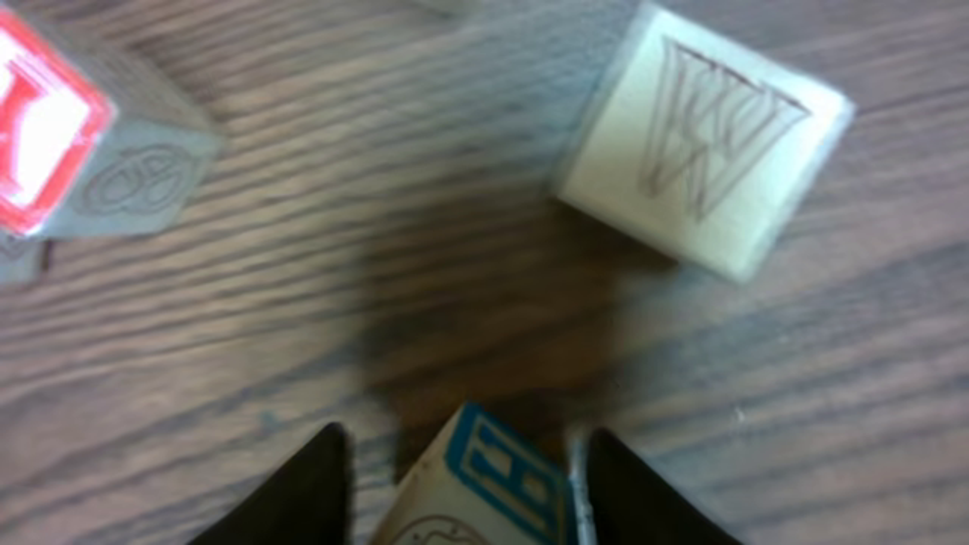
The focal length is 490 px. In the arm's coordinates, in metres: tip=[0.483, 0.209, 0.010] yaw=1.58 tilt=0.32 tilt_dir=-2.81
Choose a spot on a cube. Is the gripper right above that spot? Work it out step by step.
Cube: at (712, 130)
Going straight down, the gripper lands at: (479, 450)
Offset right in the image ≈ 0.034 m
Offset up in the image ≈ 0.057 m
Image right, in the arm's axes = (cos(yaw), sin(yaw)) = (cos(1.58), sin(1.58)) = (-0.009, 1.000)
Image up, in the arm's axes = (-sin(yaw), cos(yaw)) = (-1.000, -0.009)
Move = offset right × image right + offset up × image up = 0.034 × (-0.009, 1.000) + 0.057 × (-1.000, -0.009) = (-0.057, 0.033) m
Goal = tip + move = (0.483, 0.209) + (-0.057, 0.033) = (0.426, 0.242) m
Distance to move = √((-0.057)² + 0.033²) = 0.066 m
Lined up (within 0.02 m)? 0.066 ≥ 0.02, so no
